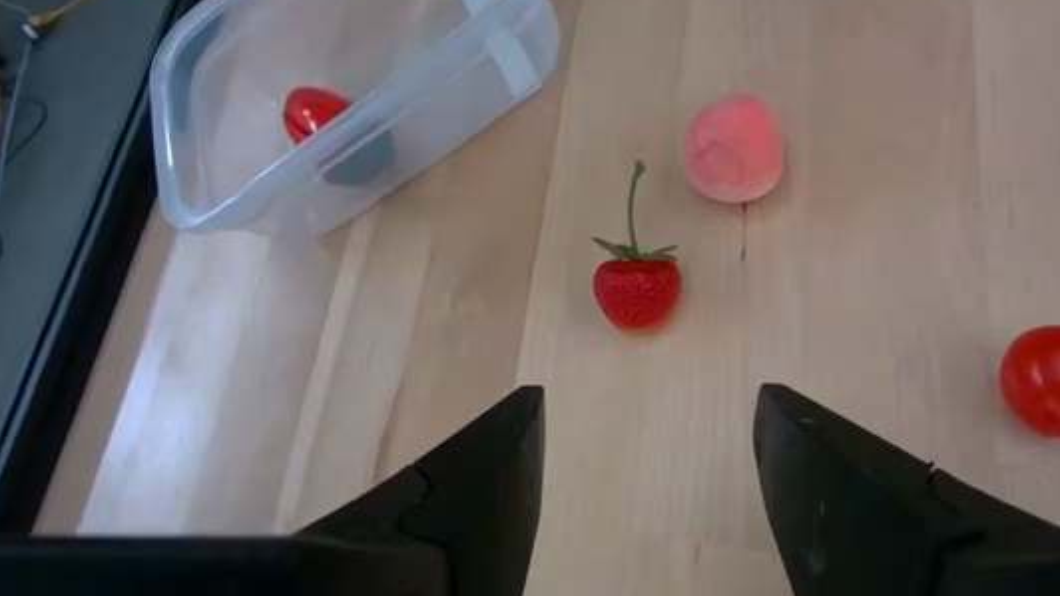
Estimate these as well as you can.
Operator: Mirror the photo across its vertical centre line. From the strawberry at (636,280), which way is the red cherry at (313,104) now, right or left?
Robot: right
Operator: If a zoomed-in crop is centered on the red cherry at (313,104) and I want it on the pink fruit at (734,152) instead, which way do I slide the crop, left or right?
Robot: right
Operator: If the photo is revealed on screen with a downward wipe, which of the pink fruit at (734,152) or the strawberry at (636,280) shows up first?
Robot: the pink fruit
Operator: If this photo were rotated 180 degrees, which would then sit nearer the bottom edge, the red cherry at (313,104) or the strawberry at (636,280)?
Robot: the red cherry
